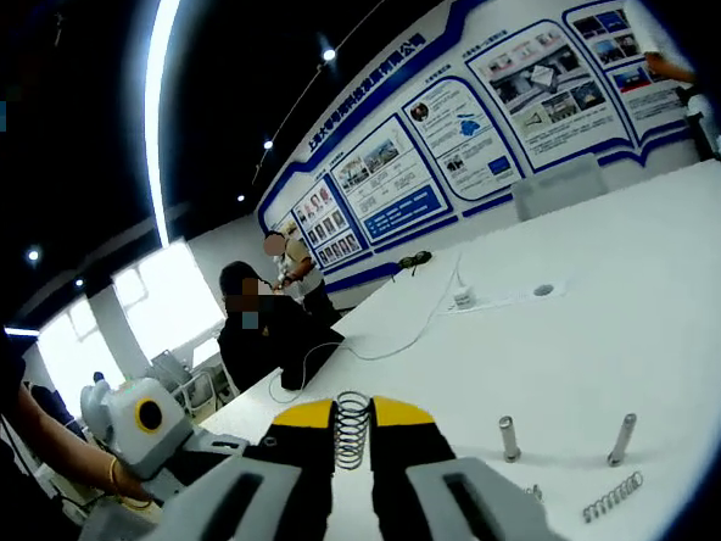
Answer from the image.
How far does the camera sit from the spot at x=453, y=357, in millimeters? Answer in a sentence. In camera coordinates, the spot at x=453, y=357 has a depth of 369 mm.
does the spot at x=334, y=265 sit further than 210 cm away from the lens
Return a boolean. true
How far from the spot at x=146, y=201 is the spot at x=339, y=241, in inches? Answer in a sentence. Taking depth into account, the spot at x=339, y=241 and the spot at x=146, y=201 are 113.2 in apart.
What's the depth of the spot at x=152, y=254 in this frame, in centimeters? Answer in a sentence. From the lens, the spot at x=152, y=254 is about 339.4 cm away.
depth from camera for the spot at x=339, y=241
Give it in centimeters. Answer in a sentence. From the viewpoint of this photo, the spot at x=339, y=241 is 347.3 cm away.
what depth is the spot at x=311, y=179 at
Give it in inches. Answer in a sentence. The z-distance from the camera to the spot at x=311, y=179 is 128.8 in.
